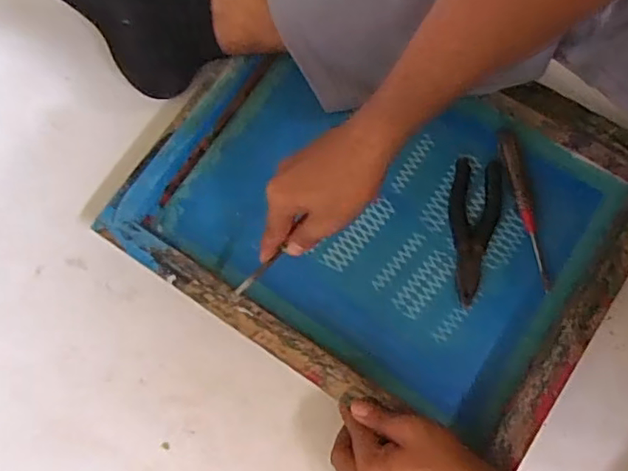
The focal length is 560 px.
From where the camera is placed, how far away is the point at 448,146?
564mm

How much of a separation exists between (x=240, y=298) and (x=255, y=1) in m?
0.28

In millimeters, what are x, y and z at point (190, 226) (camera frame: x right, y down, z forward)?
(-122, -10, 586)

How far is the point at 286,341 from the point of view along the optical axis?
0.52 m

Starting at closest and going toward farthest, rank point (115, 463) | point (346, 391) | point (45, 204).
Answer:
point (346, 391), point (115, 463), point (45, 204)

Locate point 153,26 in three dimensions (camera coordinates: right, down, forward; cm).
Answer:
(-15.9, -20.9, 58.3)

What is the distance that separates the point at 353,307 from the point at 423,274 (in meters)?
0.08

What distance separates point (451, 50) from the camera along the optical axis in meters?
0.37

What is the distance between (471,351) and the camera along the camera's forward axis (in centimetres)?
52.6

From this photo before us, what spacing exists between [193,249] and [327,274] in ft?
0.44

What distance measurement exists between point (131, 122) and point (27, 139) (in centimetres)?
11.5

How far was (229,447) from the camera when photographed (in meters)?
0.54

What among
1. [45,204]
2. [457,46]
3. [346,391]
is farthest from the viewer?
[45,204]

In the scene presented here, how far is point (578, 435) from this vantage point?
1.620 ft

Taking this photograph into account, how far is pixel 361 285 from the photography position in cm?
56.1

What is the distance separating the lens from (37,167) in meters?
0.64

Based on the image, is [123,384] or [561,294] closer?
[561,294]

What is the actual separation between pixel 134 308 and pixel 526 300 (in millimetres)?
389

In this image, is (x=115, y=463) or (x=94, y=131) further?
(x=94, y=131)

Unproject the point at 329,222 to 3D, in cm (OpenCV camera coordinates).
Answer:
(1.4, -1.0, 45.0)

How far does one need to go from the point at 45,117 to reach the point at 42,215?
4.40 inches

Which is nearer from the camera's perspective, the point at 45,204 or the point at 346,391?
the point at 346,391

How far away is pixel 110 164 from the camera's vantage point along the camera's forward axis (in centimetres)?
62.6
